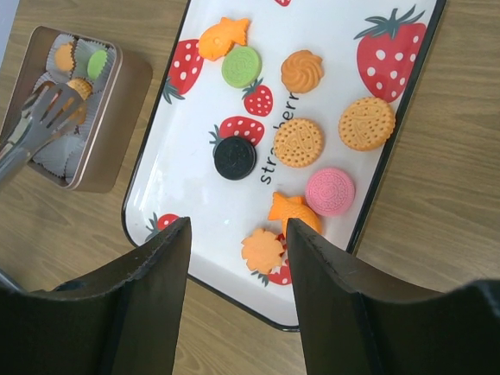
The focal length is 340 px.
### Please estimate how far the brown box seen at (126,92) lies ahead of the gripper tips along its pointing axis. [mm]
261mm more.

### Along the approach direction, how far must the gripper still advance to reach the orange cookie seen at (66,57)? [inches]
14.0in ahead.

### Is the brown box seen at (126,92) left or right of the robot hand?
Left, that's it.

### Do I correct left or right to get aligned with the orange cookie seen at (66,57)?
That's left.

